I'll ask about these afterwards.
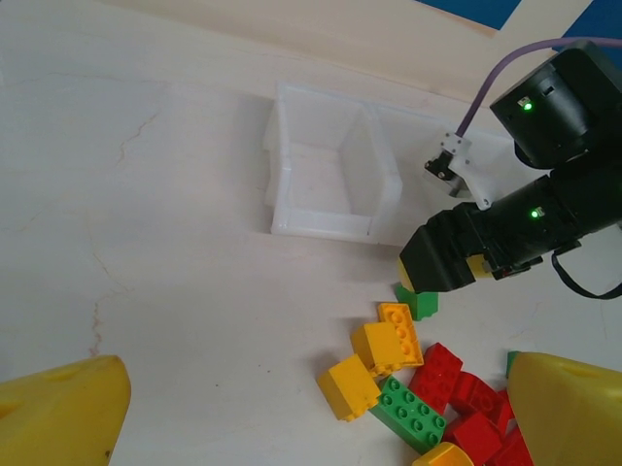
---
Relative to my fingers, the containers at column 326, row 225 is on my right.
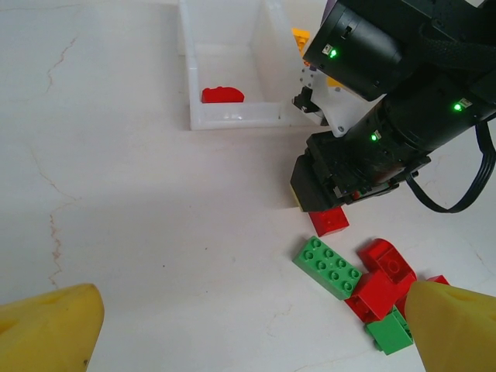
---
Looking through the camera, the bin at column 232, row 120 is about 34 cm away.
